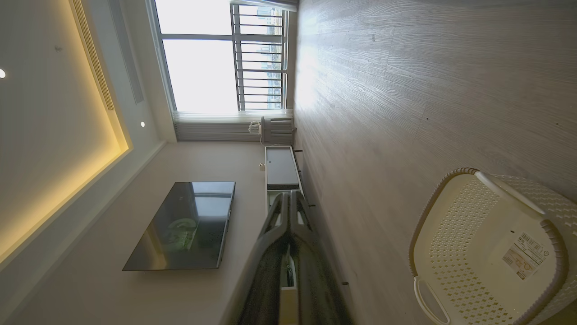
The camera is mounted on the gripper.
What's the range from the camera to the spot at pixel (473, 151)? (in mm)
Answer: 517 mm
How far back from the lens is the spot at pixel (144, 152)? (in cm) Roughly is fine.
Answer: 360 cm
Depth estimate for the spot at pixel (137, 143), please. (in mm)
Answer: 3442 mm
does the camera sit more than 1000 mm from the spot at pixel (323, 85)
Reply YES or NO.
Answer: YES
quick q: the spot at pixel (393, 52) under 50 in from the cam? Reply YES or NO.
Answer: YES
